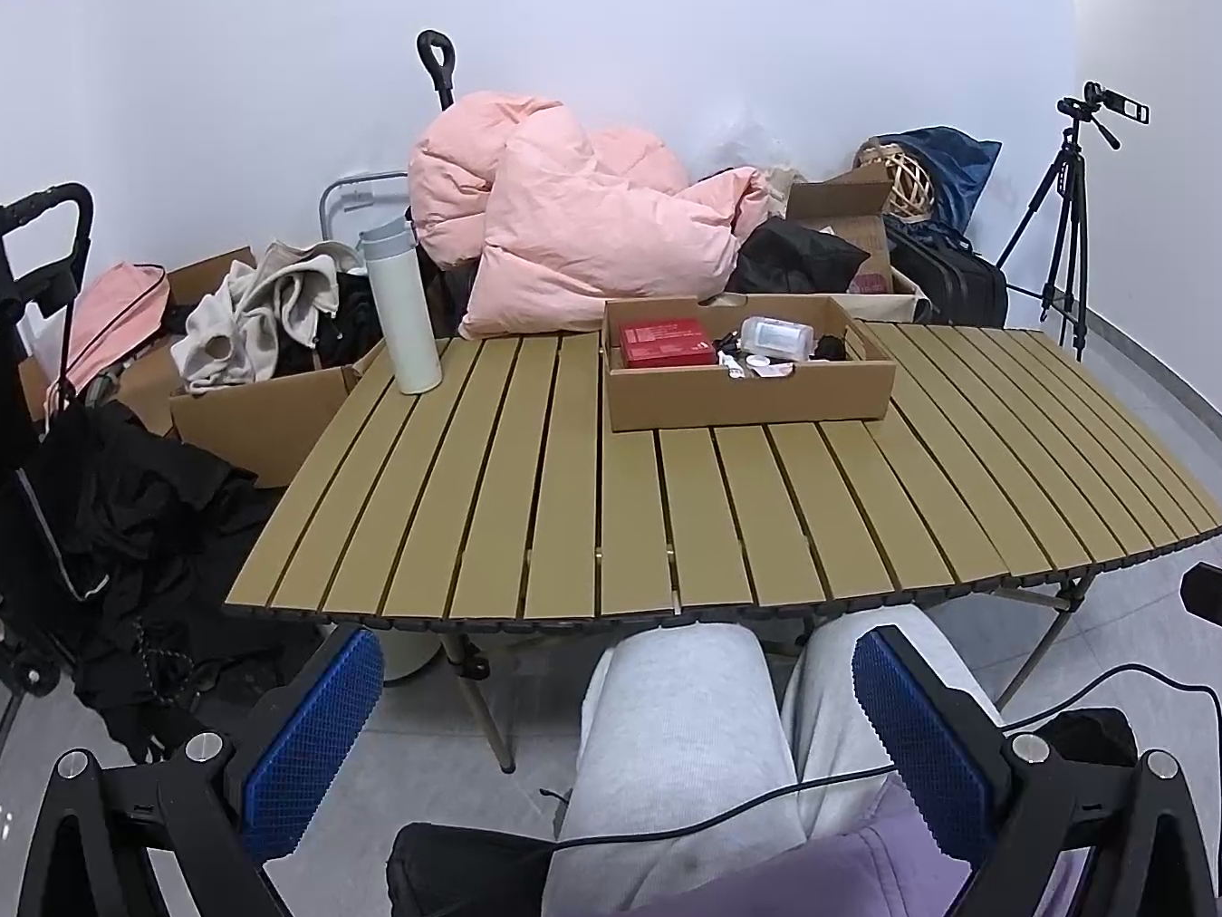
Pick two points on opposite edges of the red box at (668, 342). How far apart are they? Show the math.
Real size ≈ 10.6 cm
Endpoints: (622, 344), (711, 341)
Size in pixels = sqrt((711 - 622)^2 + (344 - 341)^2) = 89 px
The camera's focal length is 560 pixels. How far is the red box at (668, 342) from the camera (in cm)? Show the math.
Distance from the camera = focal length * real size / size in pixels = 560 * 10.6 / 89 = 66.7 cm
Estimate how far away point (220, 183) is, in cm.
101.3
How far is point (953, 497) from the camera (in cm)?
45.9
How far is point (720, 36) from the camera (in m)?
0.923
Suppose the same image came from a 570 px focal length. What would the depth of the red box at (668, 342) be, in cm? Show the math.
Distance from the camera = focal length * real size / size in pixels = 570 * 10.6 / 89 = 67.9 cm
